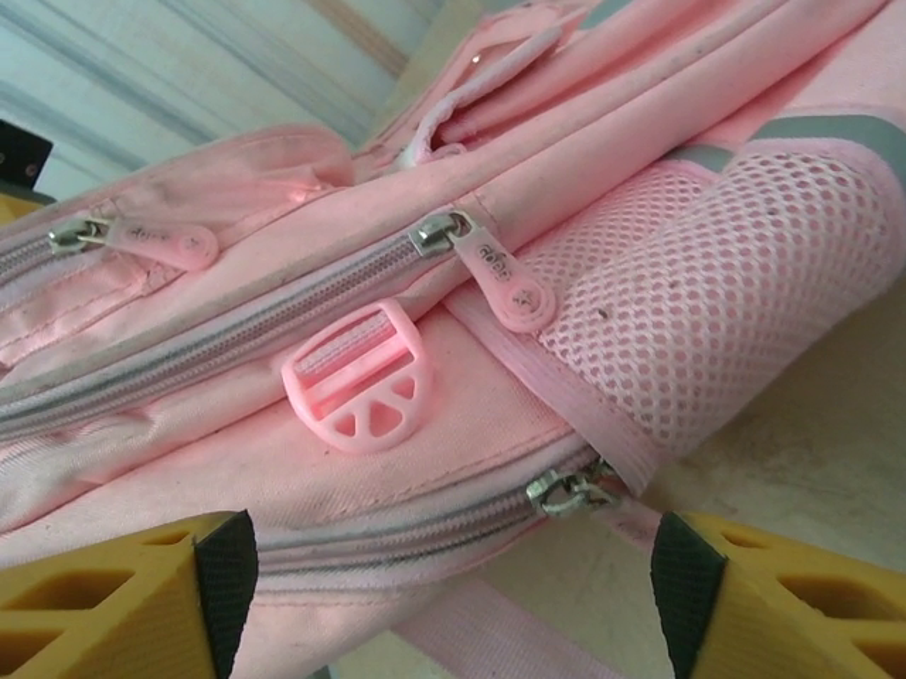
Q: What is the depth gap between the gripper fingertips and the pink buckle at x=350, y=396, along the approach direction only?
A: 4.2 centimetres
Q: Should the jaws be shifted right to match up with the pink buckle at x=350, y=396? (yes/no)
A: no
